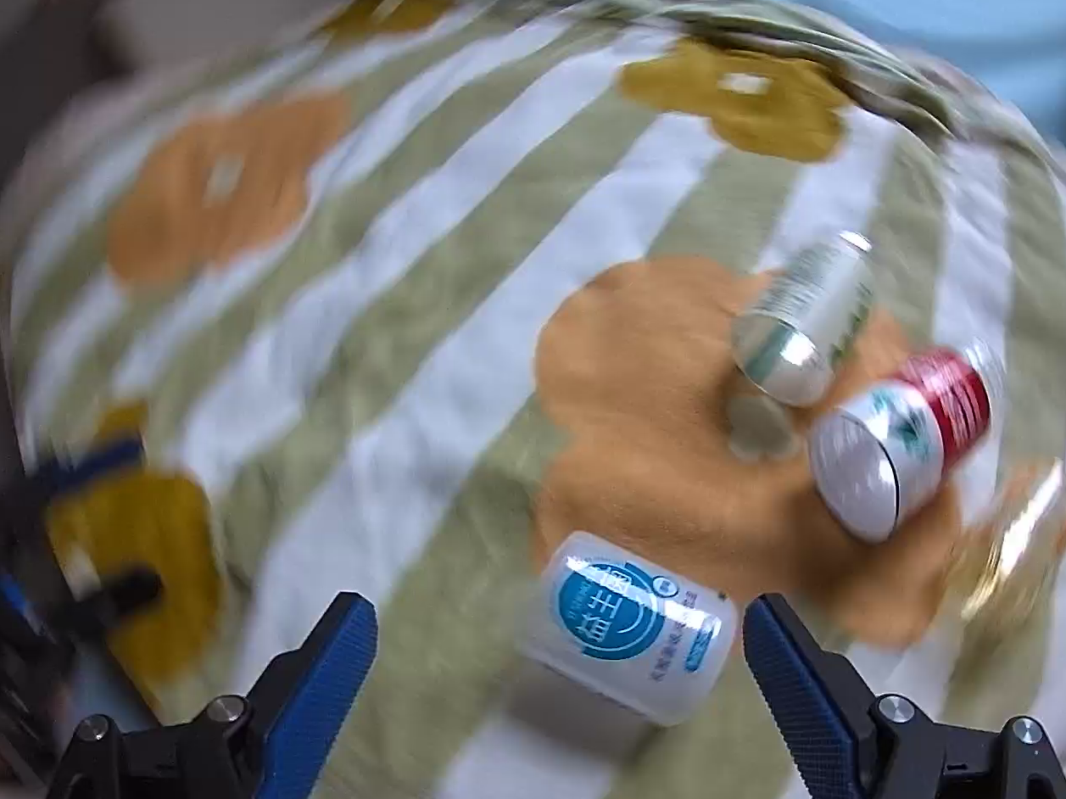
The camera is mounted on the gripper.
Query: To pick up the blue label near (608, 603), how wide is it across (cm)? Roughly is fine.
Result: About 3cm
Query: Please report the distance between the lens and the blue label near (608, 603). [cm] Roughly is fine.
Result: About 15cm
